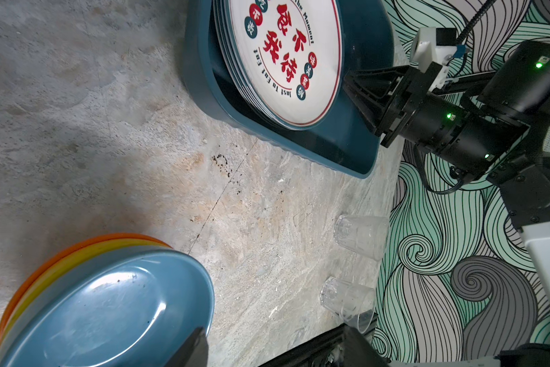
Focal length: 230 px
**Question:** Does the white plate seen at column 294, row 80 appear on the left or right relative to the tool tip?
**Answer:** Right, as far as I can tell.

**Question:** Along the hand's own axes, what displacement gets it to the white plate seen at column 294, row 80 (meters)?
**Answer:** You'd move 0.030 meters to the right, 0.094 meters up and 0.273 meters forward.

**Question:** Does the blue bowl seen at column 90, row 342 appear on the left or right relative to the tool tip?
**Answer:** Left, as far as I can tell.

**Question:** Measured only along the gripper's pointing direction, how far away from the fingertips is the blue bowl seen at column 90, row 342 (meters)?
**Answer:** 0.039 meters more.

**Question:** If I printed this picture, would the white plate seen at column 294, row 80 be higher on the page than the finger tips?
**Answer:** Yes.

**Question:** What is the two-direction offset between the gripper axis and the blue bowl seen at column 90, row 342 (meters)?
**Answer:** The alignment correction needed for the blue bowl seen at column 90, row 342 in the gripper's own frame is 0.123 meters to the left and 0.057 meters down.

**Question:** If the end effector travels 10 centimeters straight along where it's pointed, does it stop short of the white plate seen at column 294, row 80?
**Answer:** yes

